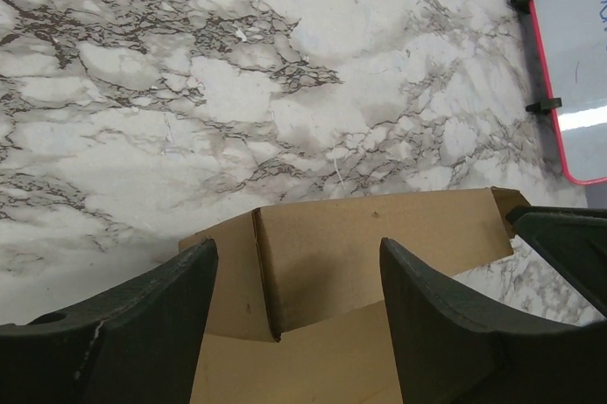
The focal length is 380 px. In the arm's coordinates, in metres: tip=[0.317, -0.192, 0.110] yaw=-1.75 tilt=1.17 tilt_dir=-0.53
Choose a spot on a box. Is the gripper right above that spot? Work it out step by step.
Box: at (297, 289)
Where the gripper would land: (292, 246)
Error right in the image ≈ 0.001 m
Error up in the image ≈ -0.017 m
Image right, in the arm's axes = (cos(yaw), sin(yaw)) = (cos(-1.75), sin(-1.75)) = (-0.178, -0.984)
Image up, in the arm's axes = (-sin(yaw), cos(yaw)) = (0.984, -0.178)
Move = error right × image right + error up × image up = 0.001 × (-0.178, -0.984) + (-0.017) × (0.984, -0.178) = (-0.017, 0.002) m
New position = tip + move = (0.317, -0.192) + (-0.017, 0.002) = (0.300, -0.190) m
Distance to move = √((-0.017)² + 0.002²) = 0.017 m
Lined up (within 0.02 m)? 0.017 < 0.02, so yes
